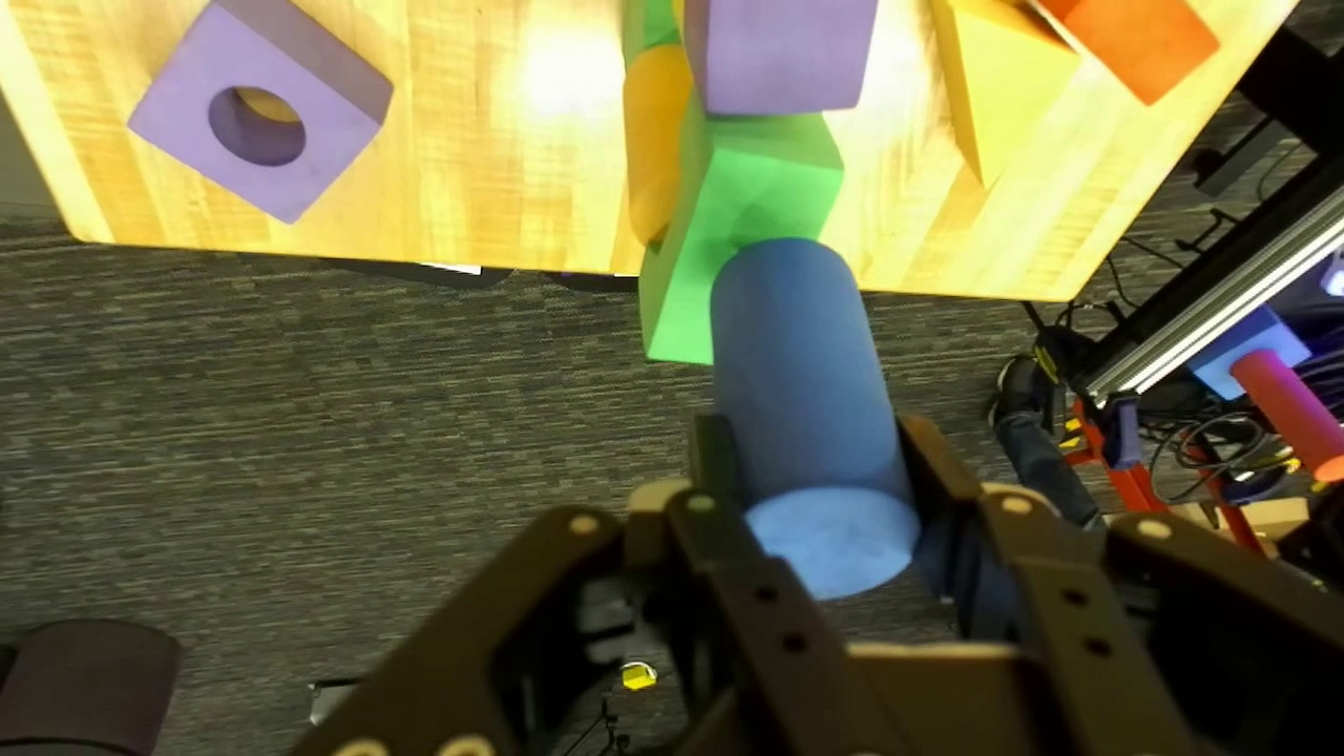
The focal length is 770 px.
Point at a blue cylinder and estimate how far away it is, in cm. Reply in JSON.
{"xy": [800, 386], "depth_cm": 15.7}
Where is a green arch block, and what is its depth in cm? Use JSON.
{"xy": [762, 166], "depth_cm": 19.2}
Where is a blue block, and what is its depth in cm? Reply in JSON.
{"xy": [1257, 334], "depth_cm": 69.1}
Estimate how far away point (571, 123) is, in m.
0.391
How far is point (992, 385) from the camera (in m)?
2.375
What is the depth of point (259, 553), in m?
2.779
